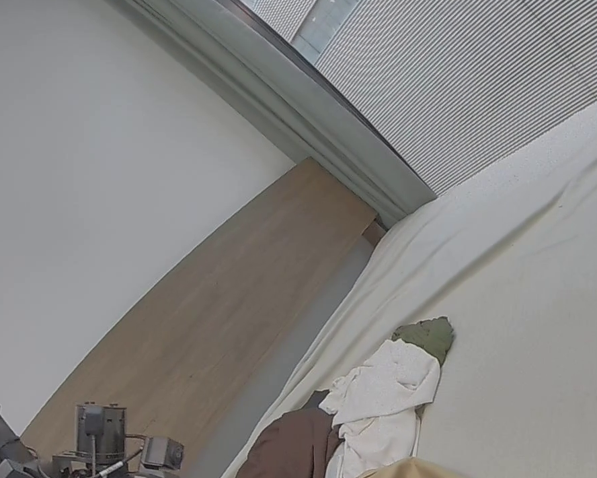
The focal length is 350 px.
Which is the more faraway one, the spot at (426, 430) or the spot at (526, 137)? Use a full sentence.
In this photo, of the spot at (426, 430) and the spot at (526, 137), the more distant one is the spot at (526, 137).

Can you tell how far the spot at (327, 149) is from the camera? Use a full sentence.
The spot at (327, 149) sits 1416 millimeters from the camera.

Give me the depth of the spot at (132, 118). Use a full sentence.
The range from the camera to the spot at (132, 118) is 1335 millimeters.

